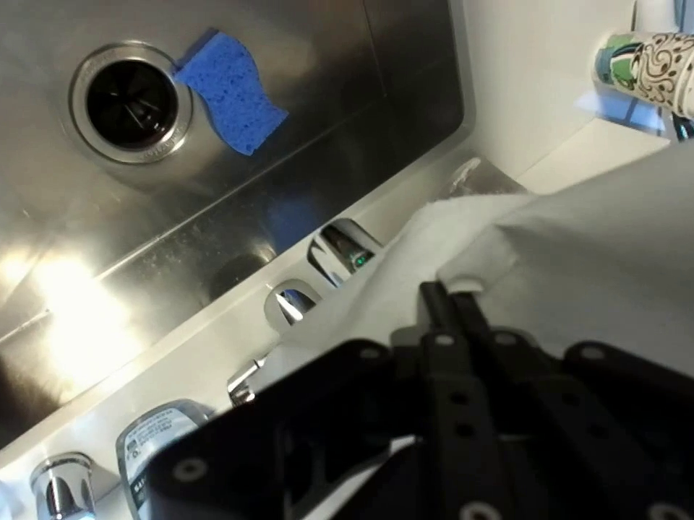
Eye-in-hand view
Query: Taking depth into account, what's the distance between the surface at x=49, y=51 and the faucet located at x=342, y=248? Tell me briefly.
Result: The 3D distance between the surface at x=49, y=51 and the faucet located at x=342, y=248 comes to 39.8 centimeters.
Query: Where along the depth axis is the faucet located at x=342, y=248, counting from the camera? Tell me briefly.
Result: The distance between the lens and the faucet located at x=342, y=248 is 22.5 centimeters.
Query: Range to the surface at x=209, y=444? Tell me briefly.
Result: The range from the camera to the surface at x=209, y=444 is 9.0 centimeters.
